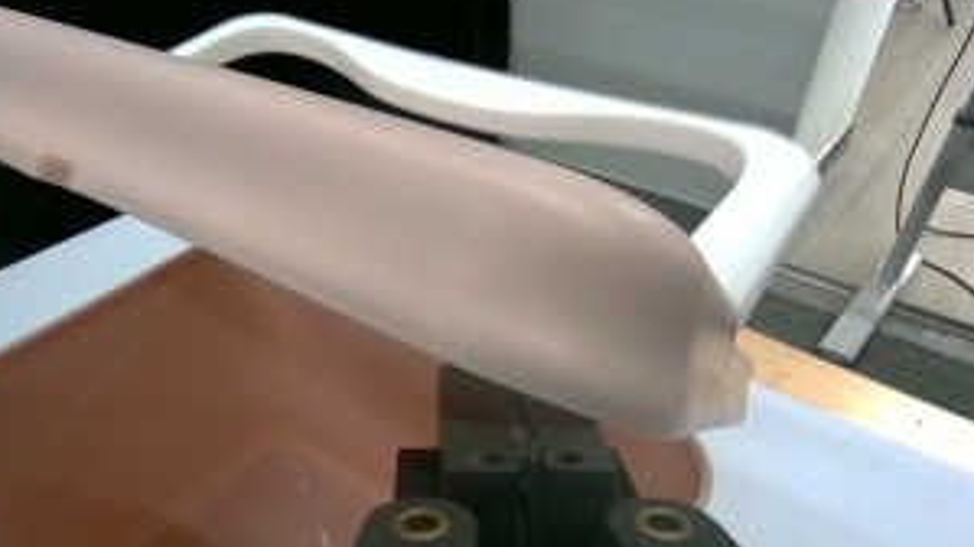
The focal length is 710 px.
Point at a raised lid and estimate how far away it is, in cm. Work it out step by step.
Position in the image: (288, 206)
Edge pixels: (256, 272), (325, 99)
Size in the image = √((325 − 256)² + (272 − 99)²) = 186 px
Real size ≈ 2.4 cm
Depth = focal length × real size ÷ size in the image = 710 × 2.4 ÷ 186 = 9.2 cm
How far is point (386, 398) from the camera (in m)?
0.33
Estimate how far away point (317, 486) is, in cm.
35.3
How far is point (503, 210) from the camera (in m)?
0.08
